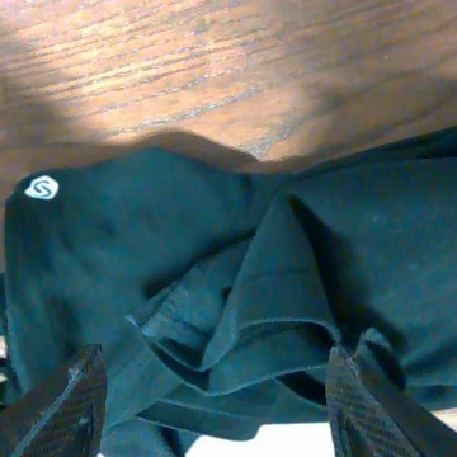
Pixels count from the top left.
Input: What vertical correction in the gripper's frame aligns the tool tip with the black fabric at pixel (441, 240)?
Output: down 2.3 centimeters
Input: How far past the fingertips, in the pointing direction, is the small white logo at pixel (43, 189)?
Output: 18.6 centimeters
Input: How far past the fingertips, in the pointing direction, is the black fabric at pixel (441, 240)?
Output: 11.7 centimeters
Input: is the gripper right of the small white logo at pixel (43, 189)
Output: yes
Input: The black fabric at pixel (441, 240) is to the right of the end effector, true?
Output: yes
